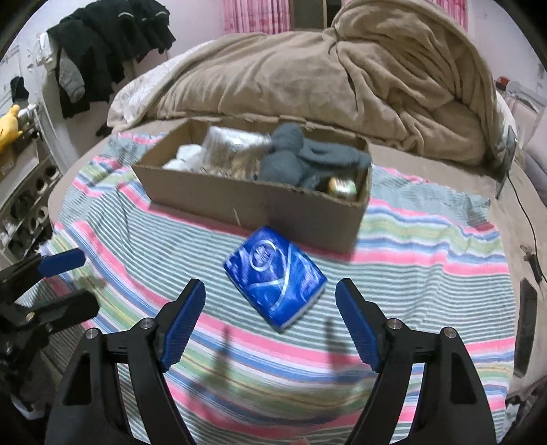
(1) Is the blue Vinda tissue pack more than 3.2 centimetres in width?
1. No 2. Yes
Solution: 2.
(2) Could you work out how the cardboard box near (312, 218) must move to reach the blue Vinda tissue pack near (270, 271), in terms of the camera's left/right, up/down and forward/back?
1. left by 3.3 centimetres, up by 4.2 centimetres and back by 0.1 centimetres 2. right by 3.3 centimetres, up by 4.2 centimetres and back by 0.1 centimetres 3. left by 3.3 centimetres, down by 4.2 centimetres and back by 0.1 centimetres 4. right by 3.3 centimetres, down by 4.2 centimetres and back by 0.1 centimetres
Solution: 3.
